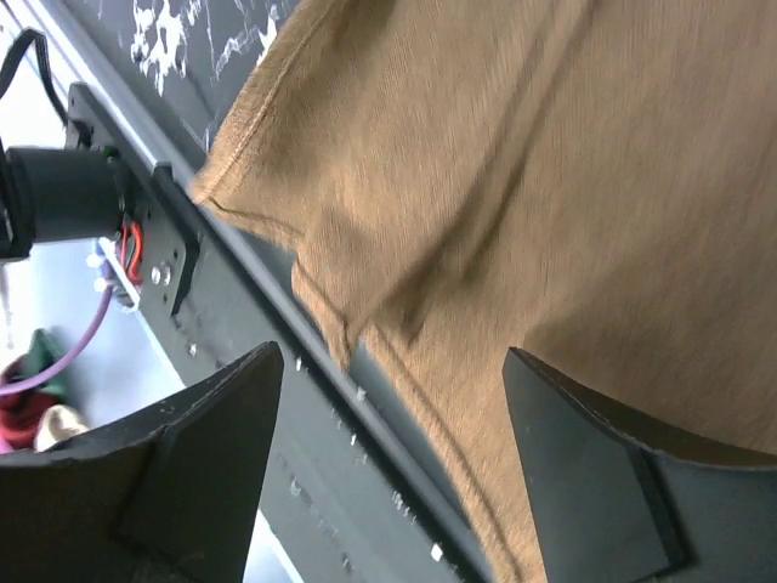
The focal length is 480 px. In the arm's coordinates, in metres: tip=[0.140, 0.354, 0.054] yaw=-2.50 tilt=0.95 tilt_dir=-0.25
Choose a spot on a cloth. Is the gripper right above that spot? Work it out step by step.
Cloth: pixel (489, 176)
Spot straight below the gripper: (456, 334)
Error right in the picture ≈ 0.014 m
Error up in the picture ≈ 0.057 m
Picture right, in the arm's axes = (cos(yaw), sin(yaw)) = (cos(-2.50), sin(-2.50)) = (-0.801, -0.598)
Picture up, in the arm's axes = (-sin(yaw), cos(yaw)) = (0.598, -0.801)
Move = error right × picture right + error up × picture up = 0.014 × (-0.801, -0.598) + 0.057 × (0.598, -0.801) = (0.023, -0.054) m
Target = tip + move = (0.140, 0.354) + (0.023, -0.054) = (0.163, 0.300) m
Distance to move = √(0.023² + (-0.054)²) = 0.059 m
Lined up (within 0.02 m)? 0.059 ≥ 0.02, so no
